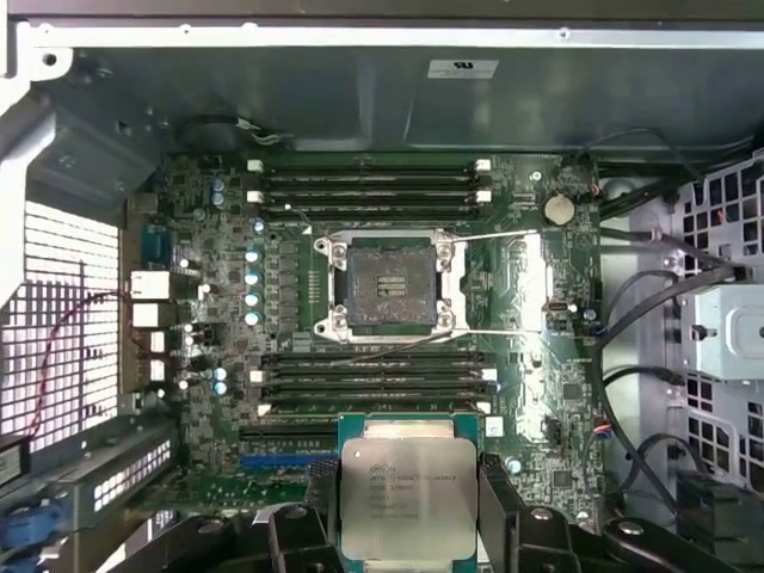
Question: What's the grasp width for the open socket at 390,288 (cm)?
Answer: It measures about 8.6 cm.

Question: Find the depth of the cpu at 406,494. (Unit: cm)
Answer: The camera is 14.9 cm from the cpu at 406,494.

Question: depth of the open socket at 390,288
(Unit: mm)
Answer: Maybe 316 mm.

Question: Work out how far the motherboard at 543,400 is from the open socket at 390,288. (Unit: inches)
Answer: 5.0 in or so.

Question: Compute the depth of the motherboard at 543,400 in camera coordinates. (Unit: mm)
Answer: Around 319 mm.

